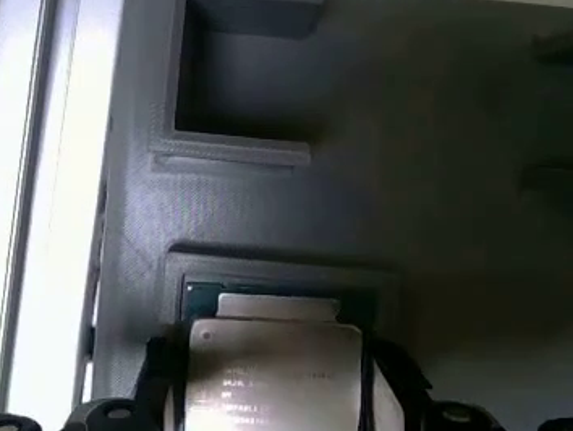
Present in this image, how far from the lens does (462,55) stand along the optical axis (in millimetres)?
165

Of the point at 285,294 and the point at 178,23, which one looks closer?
the point at 178,23

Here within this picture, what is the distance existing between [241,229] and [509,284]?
0.070 metres

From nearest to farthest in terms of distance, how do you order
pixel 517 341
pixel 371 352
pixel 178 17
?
1. pixel 178 17
2. pixel 371 352
3. pixel 517 341

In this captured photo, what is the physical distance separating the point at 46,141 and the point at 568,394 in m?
0.154

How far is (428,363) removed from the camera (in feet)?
0.561

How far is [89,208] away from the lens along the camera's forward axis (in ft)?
0.548

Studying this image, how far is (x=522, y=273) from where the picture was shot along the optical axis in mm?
171

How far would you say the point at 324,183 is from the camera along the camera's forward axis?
16.5 cm

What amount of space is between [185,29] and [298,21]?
0.092 feet

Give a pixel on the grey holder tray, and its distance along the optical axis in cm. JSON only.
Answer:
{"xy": [486, 182], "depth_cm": 16.8}

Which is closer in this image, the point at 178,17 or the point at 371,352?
the point at 178,17

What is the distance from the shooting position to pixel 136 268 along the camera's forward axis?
6.40 inches

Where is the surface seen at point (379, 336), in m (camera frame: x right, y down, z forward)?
(0.022, 0.029, 0.161)

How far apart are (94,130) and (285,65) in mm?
54

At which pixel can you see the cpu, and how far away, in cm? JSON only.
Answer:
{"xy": [272, 402], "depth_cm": 15.2}

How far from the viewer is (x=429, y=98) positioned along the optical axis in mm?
165

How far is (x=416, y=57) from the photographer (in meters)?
0.164

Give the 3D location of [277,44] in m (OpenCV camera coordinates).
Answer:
(-0.002, -0.044, 0.161)
